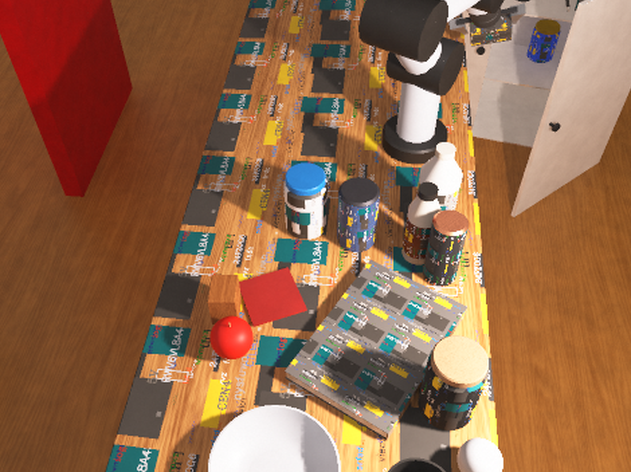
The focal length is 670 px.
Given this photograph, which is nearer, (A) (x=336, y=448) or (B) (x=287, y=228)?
(A) (x=336, y=448)

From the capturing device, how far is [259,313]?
106.6 centimetres

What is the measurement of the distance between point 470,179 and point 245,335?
54.7 centimetres

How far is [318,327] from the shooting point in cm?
103.0

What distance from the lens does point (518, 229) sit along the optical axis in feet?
7.59

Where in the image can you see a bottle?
[420,223]

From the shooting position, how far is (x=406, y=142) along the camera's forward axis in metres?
1.28

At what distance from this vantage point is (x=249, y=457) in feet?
2.99

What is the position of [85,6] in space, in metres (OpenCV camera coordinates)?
(-0.817, -0.818, 2.306)

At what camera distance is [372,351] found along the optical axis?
1.00 meters

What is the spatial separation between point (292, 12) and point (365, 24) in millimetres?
694

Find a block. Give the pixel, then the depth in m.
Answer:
(224, 297), 1.014 m

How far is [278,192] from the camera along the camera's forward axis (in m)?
1.25

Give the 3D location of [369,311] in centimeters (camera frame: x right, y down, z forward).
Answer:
(8.3, 11.8, 105.0)

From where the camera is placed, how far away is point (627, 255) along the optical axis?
2243mm

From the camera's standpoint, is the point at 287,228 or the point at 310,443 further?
the point at 287,228

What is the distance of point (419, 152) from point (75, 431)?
4.087ft

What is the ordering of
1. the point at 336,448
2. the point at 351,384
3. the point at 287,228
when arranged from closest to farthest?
the point at 336,448
the point at 351,384
the point at 287,228

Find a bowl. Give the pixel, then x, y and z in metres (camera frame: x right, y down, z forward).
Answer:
(274, 471), at (-0.056, 0.317, 0.901)

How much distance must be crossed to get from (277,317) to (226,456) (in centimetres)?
24.3

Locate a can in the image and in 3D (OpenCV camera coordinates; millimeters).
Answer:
[357, 213], at (67, -35, 1076)
